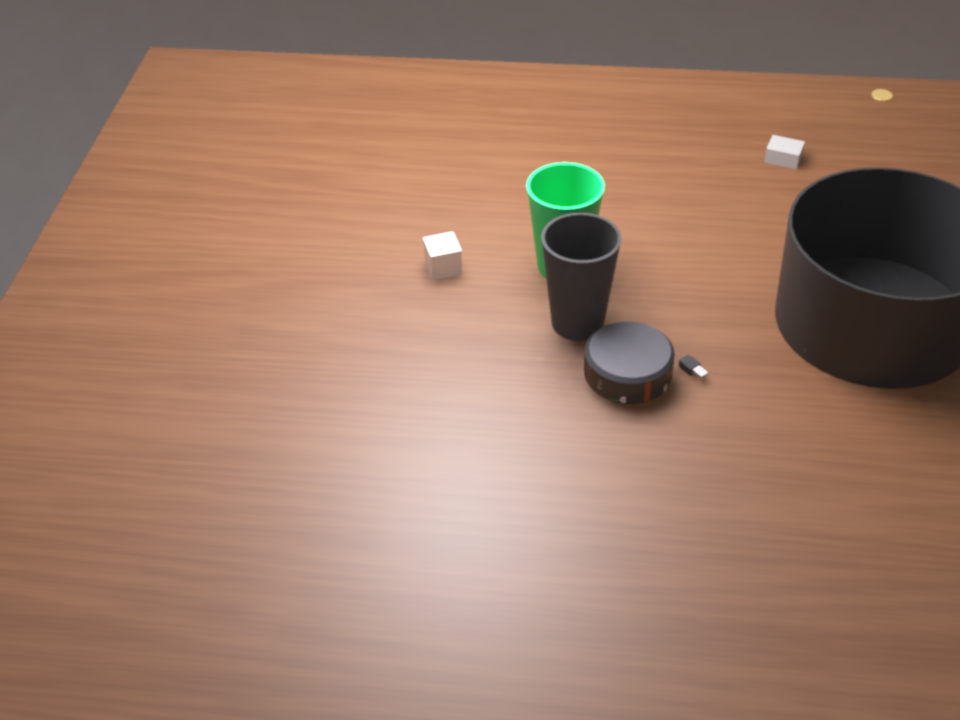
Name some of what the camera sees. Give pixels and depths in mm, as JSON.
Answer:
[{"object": "plug", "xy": [692, 367], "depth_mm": 1207}, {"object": "can", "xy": [628, 362], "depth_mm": 1178}]

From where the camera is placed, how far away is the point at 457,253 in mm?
1308

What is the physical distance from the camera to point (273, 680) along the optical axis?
983 millimetres

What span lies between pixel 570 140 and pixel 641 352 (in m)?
0.407

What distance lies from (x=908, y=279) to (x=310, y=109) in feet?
2.427

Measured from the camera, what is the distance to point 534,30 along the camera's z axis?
348.9 cm

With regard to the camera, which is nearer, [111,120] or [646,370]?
[646,370]

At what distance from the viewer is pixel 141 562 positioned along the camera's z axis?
3.503 ft

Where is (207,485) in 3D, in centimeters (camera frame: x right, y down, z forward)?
(-24.4, 11.2, 112.8)

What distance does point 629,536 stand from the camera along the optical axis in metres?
1.076

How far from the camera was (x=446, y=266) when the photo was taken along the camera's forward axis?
1.316 metres

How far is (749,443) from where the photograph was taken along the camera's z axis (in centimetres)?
114.9

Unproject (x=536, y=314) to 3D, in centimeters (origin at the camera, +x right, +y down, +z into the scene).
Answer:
(5.7, -4.6, 128.1)

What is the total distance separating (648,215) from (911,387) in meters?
0.352

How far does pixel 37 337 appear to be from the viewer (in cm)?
127.4

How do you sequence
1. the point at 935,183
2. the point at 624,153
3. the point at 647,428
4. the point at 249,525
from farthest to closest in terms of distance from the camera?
the point at 624,153, the point at 935,183, the point at 647,428, the point at 249,525

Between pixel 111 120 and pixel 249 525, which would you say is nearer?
pixel 249 525

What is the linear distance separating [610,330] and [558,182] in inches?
7.27
